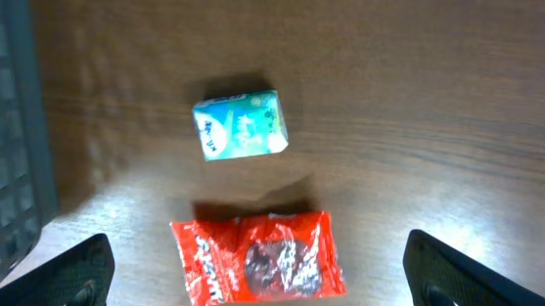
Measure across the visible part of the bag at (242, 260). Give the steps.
Real span ≈ 16.1 cm
Opposite edges: (184, 267), (335, 249)
Span in the image = √((335 - 184)² + (267 - 249)²) = 152 px
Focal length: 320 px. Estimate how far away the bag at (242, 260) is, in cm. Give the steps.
Distance = focal length · real span / span in the image = 320 · 16.1 / 152 = 33.9 cm
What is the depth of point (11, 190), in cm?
28.5
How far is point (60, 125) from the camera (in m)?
0.332
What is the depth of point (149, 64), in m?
0.298
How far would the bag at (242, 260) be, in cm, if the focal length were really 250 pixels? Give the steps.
Distance = focal length · real span / span in the image = 250 · 16.1 / 152 = 26.5 cm
